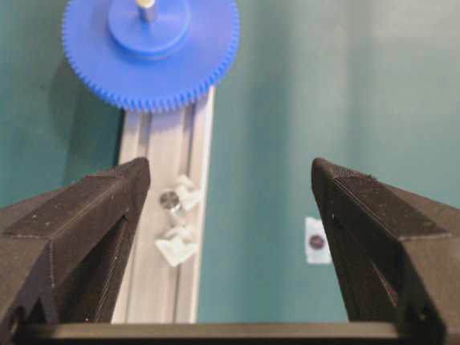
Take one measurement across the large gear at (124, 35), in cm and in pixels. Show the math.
Actual size: about 11.8 cm
Endpoints: (62, 35), (238, 35)
Size in the image = 238 - 62 = 176 px
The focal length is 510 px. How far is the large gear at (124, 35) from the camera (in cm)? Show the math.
Depth = focal length * actual size / size in the image = 510 * 11.8 / 176 = 34.2 cm
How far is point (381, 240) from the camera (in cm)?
10.4
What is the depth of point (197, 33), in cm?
34.0
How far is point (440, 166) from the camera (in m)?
0.379
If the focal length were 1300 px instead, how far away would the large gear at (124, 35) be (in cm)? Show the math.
Depth = focal length * actual size / size in the image = 1300 * 11.8 / 176 = 87.2 cm
